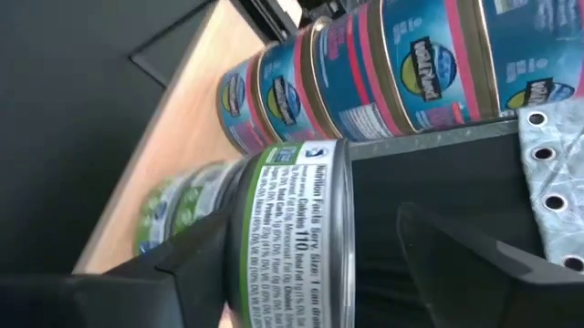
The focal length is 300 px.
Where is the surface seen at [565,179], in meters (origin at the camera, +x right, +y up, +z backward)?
(0.759, -0.035, -0.821)

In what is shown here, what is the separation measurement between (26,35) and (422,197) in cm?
108.5

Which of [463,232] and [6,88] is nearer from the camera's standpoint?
[463,232]

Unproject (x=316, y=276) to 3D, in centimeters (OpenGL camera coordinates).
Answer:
(0.6, -3.0, -8.2)

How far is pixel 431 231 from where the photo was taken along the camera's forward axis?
0.084 metres

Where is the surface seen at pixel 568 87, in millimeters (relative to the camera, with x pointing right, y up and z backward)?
(117, 34, -125)

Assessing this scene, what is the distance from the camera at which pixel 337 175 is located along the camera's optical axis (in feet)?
0.298

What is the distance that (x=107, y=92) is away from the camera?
29.2 cm

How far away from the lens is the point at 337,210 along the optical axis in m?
0.085

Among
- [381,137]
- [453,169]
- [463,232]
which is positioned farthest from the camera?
[453,169]

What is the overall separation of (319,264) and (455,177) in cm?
109.2

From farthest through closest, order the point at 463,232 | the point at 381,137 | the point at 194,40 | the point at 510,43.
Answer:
the point at 194,40 → the point at 381,137 → the point at 510,43 → the point at 463,232

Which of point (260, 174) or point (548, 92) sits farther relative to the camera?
point (548, 92)

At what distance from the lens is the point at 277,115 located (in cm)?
18.4

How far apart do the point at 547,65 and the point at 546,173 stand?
96.8cm

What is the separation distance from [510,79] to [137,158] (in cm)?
18.5

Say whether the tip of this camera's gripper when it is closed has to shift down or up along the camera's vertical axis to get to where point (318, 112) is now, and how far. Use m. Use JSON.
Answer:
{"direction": "up", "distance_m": 0.050}

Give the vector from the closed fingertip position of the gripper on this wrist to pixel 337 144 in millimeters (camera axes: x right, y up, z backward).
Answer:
(4, 26, 7)

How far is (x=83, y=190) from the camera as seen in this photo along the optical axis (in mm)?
263

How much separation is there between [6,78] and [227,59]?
17.4cm

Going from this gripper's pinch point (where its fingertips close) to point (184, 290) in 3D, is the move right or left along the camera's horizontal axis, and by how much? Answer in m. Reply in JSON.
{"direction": "left", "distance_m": 0.034}

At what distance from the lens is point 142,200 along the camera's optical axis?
153 millimetres

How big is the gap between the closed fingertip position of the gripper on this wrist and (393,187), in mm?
1096

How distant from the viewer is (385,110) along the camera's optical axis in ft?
0.510

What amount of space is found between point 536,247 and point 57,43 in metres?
1.078

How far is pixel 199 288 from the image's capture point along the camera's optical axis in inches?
2.75

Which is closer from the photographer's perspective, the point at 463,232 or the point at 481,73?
the point at 463,232
